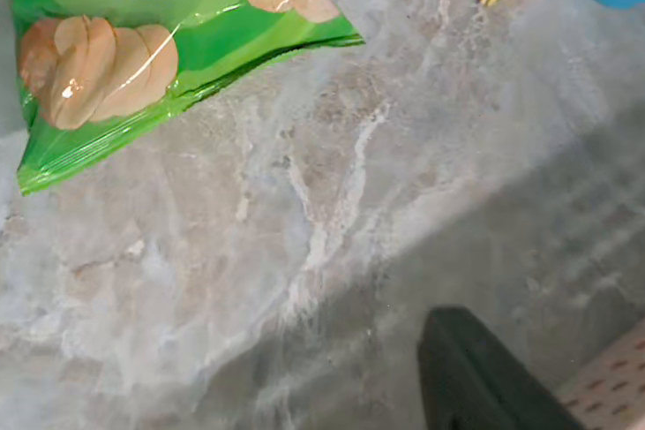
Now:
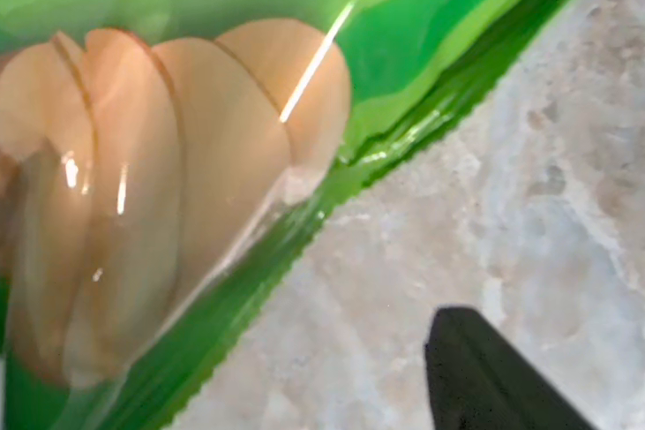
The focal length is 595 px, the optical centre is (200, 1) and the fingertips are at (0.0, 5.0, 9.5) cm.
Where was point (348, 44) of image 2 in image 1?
[177, 40]
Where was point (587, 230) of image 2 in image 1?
[295, 189]
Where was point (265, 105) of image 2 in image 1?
[146, 53]
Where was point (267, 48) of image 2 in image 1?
[151, 33]
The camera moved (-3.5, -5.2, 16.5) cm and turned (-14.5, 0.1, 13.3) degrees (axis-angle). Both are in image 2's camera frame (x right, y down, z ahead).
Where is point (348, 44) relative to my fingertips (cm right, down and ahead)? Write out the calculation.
Same point in image 1: (177, 40)
Lens distortion: small
Without the rotation = (177, 40) rotated by (14.5, -0.1, -13.3) degrees = (168, -106)
Disparity in x = 168 - 348 = -180 px
Pixels from centre = 168 - 200 = -32 px
Depth = (focal length · move right - pixels from centre · move ahead) / disparity = (595 · (-3.5) - (-32) · 16.5) / (-180) = (-2082.5 - (-528)) / (-180) = -1554.5 / (-180) = 8.6 cm
Right of the camera = (x - centre x) · depth / focal length = (348 - 200) · 8.6 / 595 = 2.1 cm
Down from the camera = (y - centre y) · depth / focal length = (44 - 1) · 8.6 / 595 = 0.6 cm
From the fingertips = (right, down, depth) - fingertips = (2.1, 0.6, 8.6) - (0.0, 5.0, 9.5) = (2.1, -4.4, -0.9) cm
Between the fingers? no
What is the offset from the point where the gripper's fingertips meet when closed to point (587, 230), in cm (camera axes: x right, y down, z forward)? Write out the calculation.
Same point in image 1: (295, 189)
Lens distortion: small
Without the rotation = (295, 189) rotated by (14.5, -0.1, -13.3) degrees = (312, 9)
Disparity in x = 312 - 587 = -275 px
Pixels from centre = 312 - 200 = 112 px
Depth = (focal length · move right - pixels from centre · move ahead) / disparity = (595 · (-3.5) - 112 · 16.5) / (-275) = (-2082.5 - 1848) / (-275) = -3930.5 / (-275) = 14.3 cm
Right of the camera ≈ 9.3 cm
Down from the camera ≈ 5.2 cm
From the fingertips = (right, down, depth) - fingertips = (9.3, 5.2, 14.3) - (0.0, 5.0, 9.5) = (9.3, 0.2, 4.8) cm
Between the fingers? no
